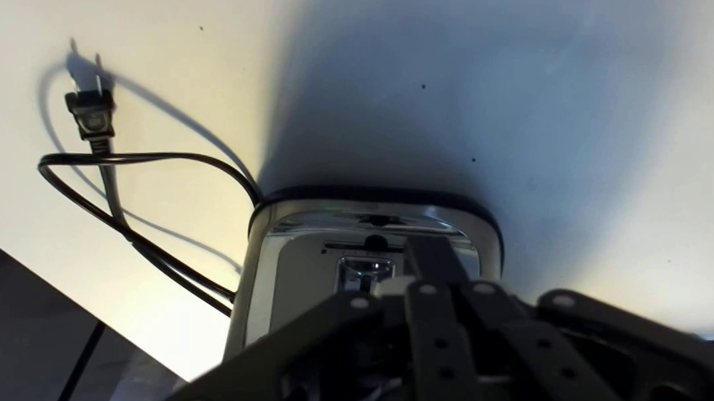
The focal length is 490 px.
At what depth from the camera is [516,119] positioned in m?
0.289

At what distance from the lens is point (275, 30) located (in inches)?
10.44

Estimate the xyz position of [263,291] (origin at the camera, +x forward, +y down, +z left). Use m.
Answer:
(0.280, 0.053, 0.054)

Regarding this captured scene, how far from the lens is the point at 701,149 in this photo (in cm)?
29.1

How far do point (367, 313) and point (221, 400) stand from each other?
0.040 metres

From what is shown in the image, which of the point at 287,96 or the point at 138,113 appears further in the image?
the point at 138,113

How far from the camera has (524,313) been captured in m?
0.119

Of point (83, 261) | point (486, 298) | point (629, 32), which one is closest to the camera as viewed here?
point (486, 298)

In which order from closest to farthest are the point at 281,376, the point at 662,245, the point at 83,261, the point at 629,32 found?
the point at 281,376 < the point at 629,32 < the point at 662,245 < the point at 83,261

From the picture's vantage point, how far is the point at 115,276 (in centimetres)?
46.0

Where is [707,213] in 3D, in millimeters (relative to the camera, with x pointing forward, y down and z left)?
(325, 9, -227)

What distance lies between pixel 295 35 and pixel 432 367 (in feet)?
0.716

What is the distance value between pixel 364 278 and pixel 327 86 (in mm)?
116

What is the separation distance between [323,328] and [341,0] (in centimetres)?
19.2

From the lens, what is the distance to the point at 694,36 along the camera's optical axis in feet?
0.805

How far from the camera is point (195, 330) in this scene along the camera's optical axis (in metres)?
0.517

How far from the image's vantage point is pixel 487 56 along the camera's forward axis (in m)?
0.263

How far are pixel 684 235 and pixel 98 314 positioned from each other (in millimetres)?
543

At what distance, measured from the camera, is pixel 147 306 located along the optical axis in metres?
0.494

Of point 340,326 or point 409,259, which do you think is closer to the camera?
point 340,326

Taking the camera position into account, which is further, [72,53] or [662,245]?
[662,245]

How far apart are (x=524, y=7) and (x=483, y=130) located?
0.245 feet

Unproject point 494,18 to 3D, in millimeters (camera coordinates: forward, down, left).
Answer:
(249, -91, -68)
